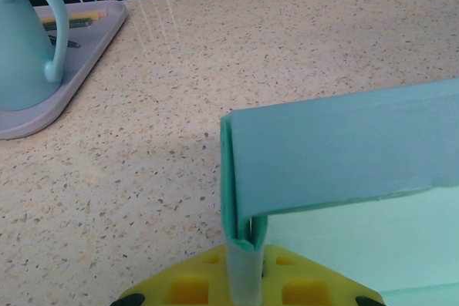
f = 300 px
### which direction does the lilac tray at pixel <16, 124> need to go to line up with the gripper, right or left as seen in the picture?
right

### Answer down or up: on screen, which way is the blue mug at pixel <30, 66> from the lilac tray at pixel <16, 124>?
up

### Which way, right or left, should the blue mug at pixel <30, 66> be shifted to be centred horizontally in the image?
right

